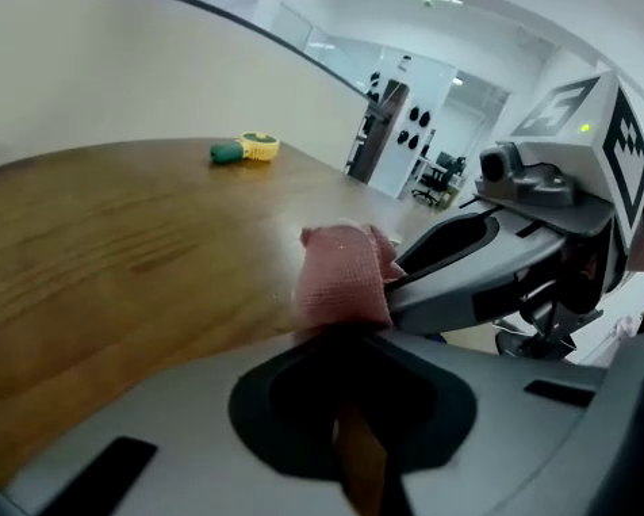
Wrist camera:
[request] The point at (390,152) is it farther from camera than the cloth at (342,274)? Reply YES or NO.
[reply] YES
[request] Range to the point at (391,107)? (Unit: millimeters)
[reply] 1226
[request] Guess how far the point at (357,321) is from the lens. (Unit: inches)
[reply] 4.1
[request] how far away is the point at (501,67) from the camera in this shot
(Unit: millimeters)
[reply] 1455
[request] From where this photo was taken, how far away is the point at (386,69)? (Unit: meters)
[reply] 2.394
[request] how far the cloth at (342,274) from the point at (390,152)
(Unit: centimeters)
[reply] 360.6
